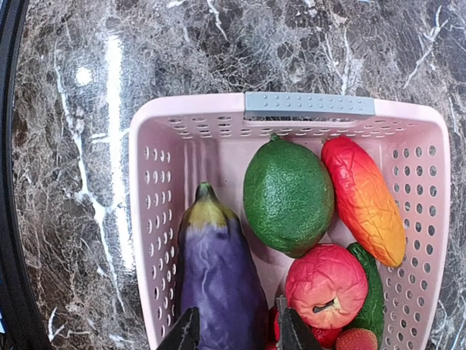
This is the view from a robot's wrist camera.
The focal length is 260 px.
- Is it untrue that the cucumber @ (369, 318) is not left of the fruit @ (288, 193)?
- no
- After mirroring the image horizontally, which of the two has the larger x coordinate, the fruit @ (288, 193) or the cucumber?
- the fruit
